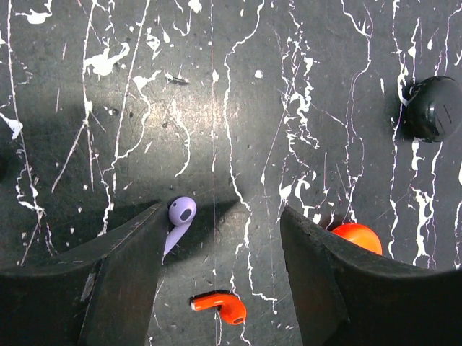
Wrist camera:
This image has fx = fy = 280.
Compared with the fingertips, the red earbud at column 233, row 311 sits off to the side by 0.7 cm to the right.
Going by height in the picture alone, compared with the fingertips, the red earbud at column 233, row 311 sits lower.
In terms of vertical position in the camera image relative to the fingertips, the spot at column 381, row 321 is further down.
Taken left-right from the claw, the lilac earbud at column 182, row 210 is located 2.1 cm to the left.
